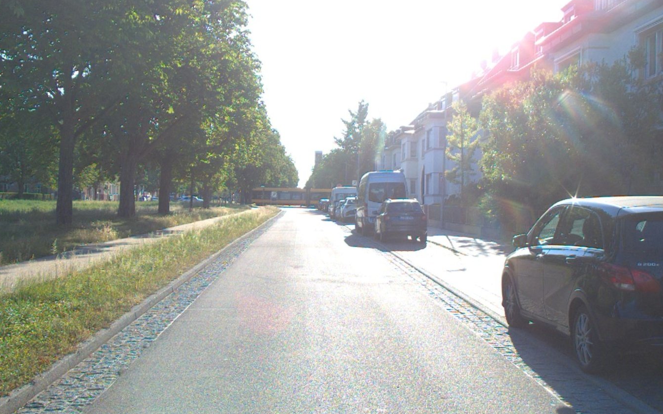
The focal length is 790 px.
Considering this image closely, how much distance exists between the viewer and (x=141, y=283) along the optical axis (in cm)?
1281

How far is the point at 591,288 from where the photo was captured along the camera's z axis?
277 inches

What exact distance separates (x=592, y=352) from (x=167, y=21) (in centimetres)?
1839

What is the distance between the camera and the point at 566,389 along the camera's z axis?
6794 mm

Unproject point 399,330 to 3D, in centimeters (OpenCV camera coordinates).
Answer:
(81, 139, 943)

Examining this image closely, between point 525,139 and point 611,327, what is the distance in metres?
16.6

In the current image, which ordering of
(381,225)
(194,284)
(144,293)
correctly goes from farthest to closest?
(381,225) > (194,284) > (144,293)

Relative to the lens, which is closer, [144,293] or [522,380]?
[522,380]

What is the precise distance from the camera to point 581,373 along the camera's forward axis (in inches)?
295

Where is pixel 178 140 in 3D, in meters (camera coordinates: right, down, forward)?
(-7.63, -3.15, 39.34)

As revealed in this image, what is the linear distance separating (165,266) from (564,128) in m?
12.4

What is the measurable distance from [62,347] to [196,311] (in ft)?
10.6

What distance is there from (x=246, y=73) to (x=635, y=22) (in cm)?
1853

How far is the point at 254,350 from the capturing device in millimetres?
7953

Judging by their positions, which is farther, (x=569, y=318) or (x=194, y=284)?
(x=194, y=284)

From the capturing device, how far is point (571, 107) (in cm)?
2182

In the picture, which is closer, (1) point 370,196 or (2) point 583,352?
(2) point 583,352

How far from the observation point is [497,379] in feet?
22.8

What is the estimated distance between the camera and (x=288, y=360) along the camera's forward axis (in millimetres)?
7550

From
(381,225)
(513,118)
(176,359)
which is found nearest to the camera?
(176,359)

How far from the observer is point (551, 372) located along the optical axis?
24.1ft

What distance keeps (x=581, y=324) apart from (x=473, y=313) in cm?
362

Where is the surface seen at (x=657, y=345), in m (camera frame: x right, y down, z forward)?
(2.82, 1.14, 6.94)
